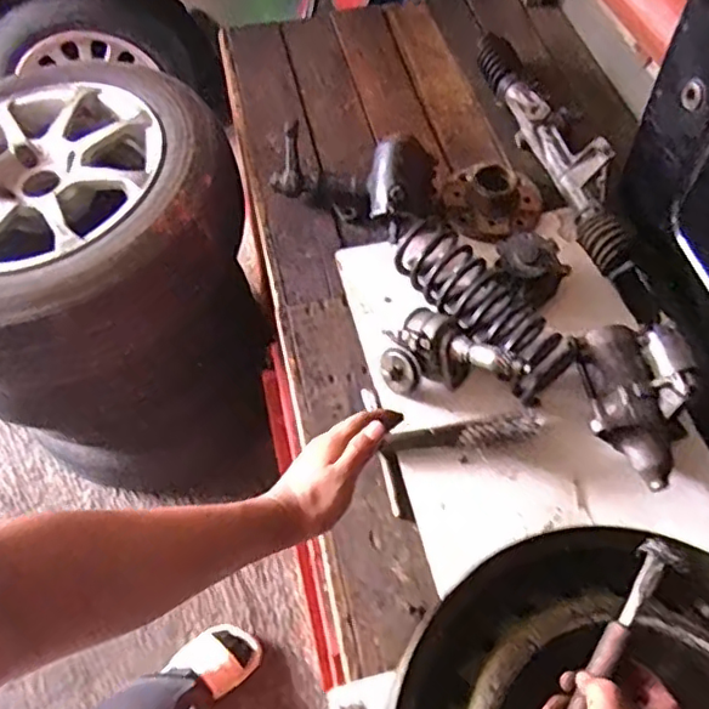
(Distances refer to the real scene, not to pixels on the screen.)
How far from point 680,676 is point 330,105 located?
94.2 cm

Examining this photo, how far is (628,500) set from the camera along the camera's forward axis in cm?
77.6

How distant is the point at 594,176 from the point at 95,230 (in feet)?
2.308

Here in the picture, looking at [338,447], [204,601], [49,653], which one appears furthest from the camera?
[204,601]

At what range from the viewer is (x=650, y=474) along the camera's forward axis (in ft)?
2.432

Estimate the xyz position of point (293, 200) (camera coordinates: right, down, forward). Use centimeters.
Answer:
(-8.9, -22.2, 98.3)

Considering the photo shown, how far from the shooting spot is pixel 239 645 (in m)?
1.284

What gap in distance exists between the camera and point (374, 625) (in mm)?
704

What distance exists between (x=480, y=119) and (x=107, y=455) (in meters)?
0.880

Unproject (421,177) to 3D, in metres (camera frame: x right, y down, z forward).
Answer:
(0.094, -0.246, 0.944)

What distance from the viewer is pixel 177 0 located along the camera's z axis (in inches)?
69.36

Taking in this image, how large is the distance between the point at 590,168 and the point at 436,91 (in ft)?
1.065

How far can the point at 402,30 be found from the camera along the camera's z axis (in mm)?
1210

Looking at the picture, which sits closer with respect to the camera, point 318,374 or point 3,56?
point 318,374

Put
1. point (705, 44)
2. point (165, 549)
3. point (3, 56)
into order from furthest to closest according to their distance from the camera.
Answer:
point (3, 56) > point (705, 44) > point (165, 549)

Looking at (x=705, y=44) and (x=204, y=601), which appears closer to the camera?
(x=705, y=44)

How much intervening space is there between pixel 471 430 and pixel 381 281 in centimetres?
25.0

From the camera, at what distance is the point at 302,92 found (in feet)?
3.728

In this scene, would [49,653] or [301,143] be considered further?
[301,143]

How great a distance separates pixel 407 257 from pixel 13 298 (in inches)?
20.87

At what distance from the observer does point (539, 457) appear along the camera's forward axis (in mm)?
799

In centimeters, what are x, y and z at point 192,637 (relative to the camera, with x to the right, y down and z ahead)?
(-31.4, 55.0, 131.6)

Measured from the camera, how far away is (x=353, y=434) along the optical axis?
559mm
